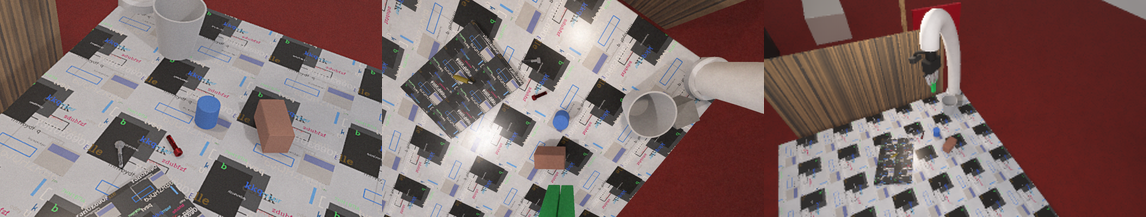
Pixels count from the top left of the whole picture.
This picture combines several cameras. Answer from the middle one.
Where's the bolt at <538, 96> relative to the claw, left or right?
left
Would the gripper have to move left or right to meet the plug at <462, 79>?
left
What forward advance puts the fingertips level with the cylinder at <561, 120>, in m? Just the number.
0.234
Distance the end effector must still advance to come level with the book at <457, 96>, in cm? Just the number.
26.3
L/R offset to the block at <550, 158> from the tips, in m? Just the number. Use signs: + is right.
-0.045
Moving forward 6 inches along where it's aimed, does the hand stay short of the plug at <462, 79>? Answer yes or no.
Yes.
